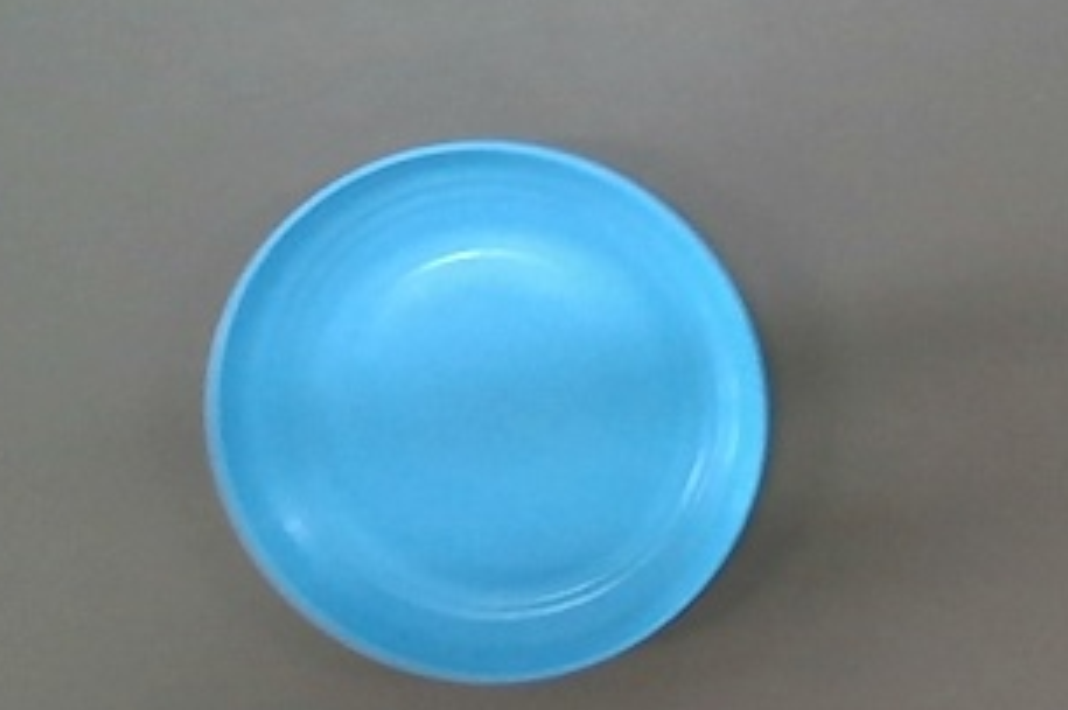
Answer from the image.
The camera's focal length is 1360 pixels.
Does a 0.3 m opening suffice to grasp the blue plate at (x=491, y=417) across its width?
Yes
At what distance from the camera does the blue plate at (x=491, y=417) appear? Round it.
50 cm
